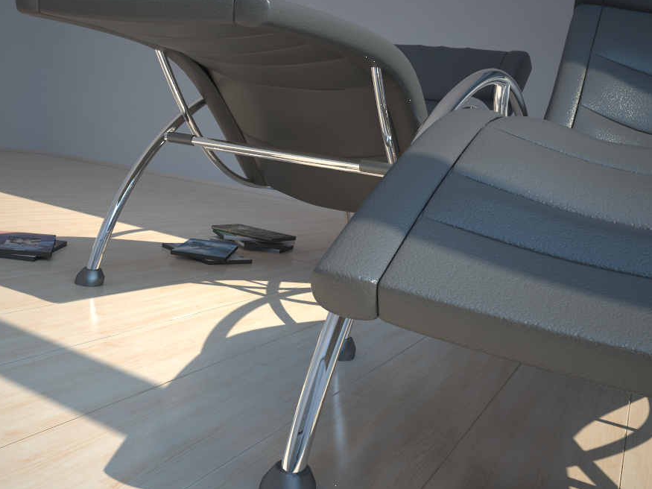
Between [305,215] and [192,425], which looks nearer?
[192,425]

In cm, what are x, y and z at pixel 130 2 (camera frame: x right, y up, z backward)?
(-36, 45, -123)

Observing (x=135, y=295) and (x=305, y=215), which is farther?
(x=305, y=215)

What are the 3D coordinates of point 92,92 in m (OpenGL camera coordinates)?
(-2.15, 1.40, -6.09)

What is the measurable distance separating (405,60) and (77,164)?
16.0 feet

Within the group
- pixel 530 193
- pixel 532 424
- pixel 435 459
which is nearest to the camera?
pixel 530 193

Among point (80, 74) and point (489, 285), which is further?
point (80, 74)

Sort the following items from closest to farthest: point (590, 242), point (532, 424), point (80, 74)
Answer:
1. point (590, 242)
2. point (532, 424)
3. point (80, 74)

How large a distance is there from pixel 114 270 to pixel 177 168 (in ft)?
12.6

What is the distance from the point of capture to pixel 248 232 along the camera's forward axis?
2758 millimetres

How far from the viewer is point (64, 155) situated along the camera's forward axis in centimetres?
631

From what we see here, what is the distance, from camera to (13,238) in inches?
83.8

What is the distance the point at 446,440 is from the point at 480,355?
0.56m

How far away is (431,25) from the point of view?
4.64 meters

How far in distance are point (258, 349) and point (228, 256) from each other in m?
0.97

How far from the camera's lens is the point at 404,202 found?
0.71 meters

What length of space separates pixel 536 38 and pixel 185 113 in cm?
315

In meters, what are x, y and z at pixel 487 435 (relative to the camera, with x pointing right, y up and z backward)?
(0.28, -0.33, -1.15)

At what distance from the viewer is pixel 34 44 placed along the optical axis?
6196 mm

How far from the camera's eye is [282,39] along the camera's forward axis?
1.30m

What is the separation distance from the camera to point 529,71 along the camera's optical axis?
2788mm

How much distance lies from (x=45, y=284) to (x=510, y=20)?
12.0 ft

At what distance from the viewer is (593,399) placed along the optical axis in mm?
1422
